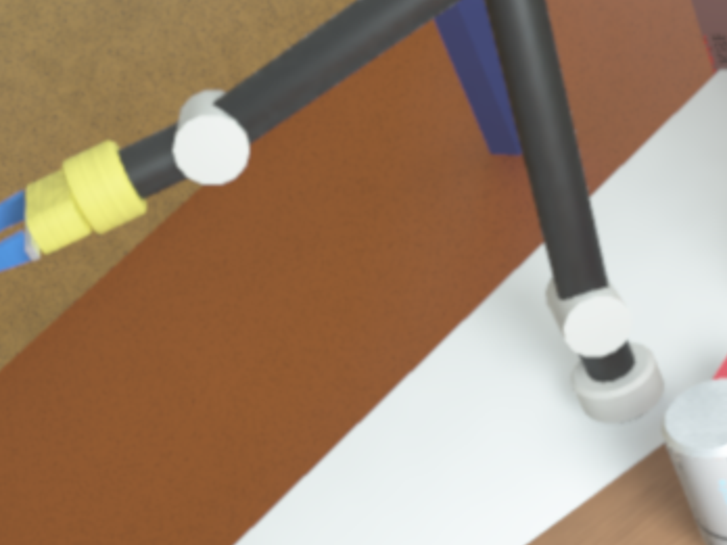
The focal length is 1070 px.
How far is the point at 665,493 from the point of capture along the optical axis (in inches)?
32.24

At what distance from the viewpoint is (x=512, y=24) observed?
0.750 m

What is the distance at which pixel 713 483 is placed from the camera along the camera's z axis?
0.694 meters

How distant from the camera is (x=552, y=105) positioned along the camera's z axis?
30.68 inches

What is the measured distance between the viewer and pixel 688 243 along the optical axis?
107.7 centimetres

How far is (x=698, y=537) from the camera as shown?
2.533ft
